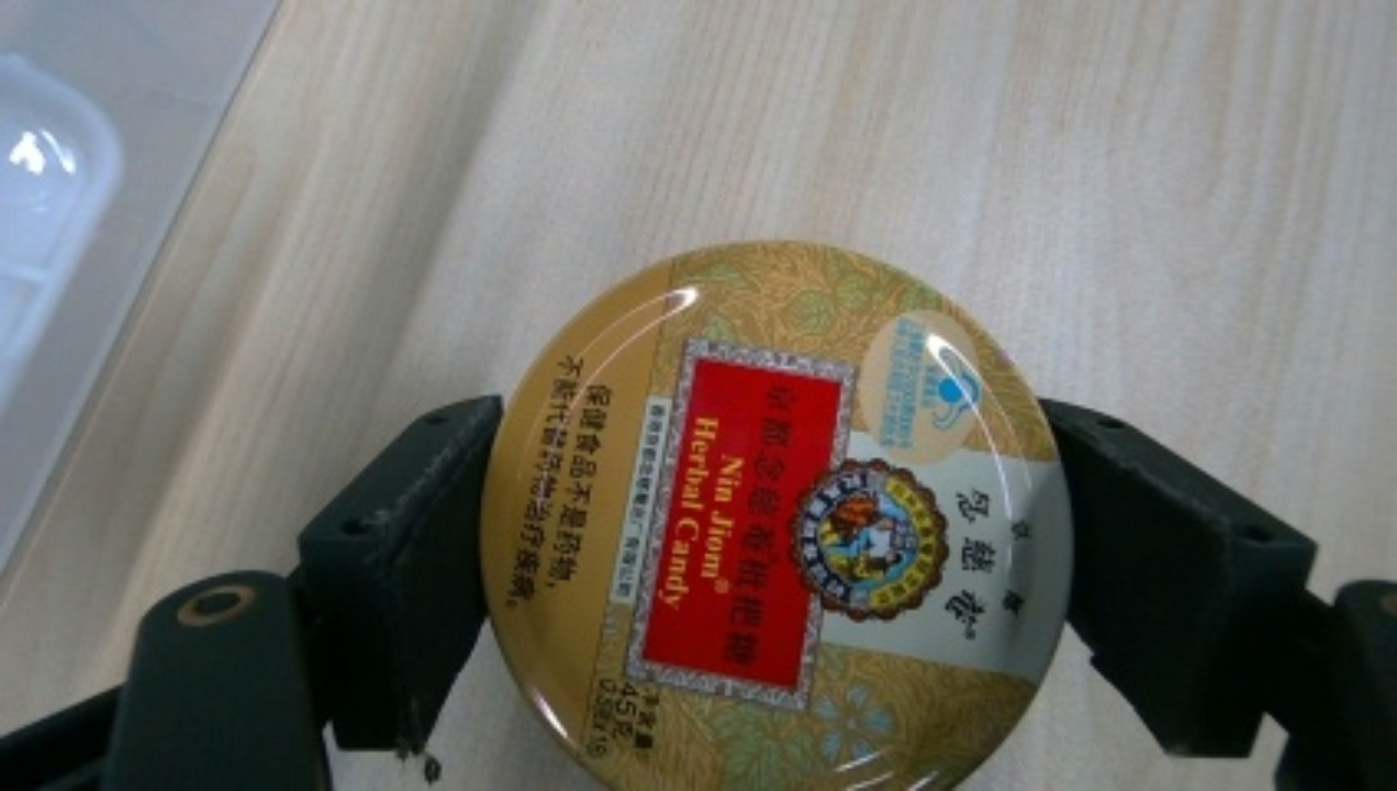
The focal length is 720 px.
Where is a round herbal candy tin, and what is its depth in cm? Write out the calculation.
Position in the image: (779, 535)
Opposite edges: (485, 515), (1069, 515)
Apparent span = 1069 - 485 = 584 px
Actual span ≈ 6.2 cm
Depth = focal length × actual span / apparent span = 720 × 6.2 / 584 = 7.6 cm
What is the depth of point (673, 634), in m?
0.071
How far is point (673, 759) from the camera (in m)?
0.081
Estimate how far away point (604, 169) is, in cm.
12.1
